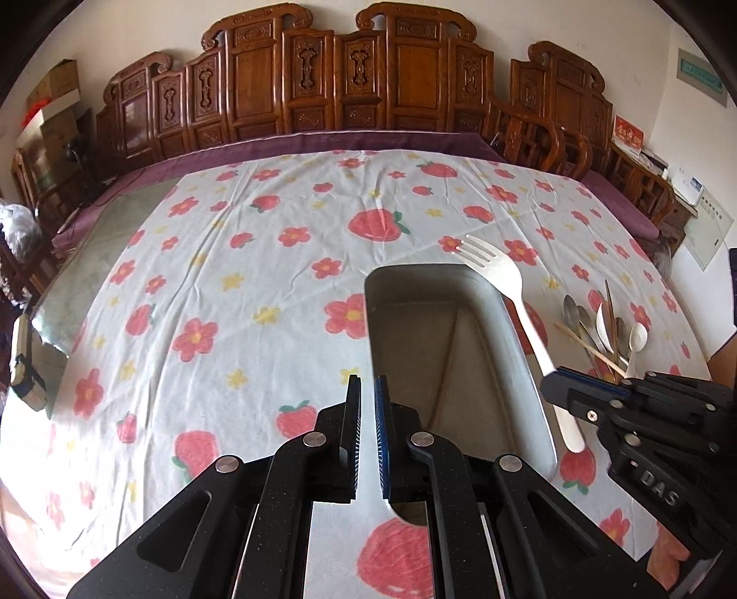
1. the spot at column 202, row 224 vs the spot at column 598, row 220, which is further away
the spot at column 598, row 220
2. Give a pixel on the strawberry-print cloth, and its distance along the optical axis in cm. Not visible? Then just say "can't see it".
column 258, row 258, 34 cm
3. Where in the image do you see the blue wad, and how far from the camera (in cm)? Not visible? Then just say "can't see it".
can't see it
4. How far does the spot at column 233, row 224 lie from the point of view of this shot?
39 cm
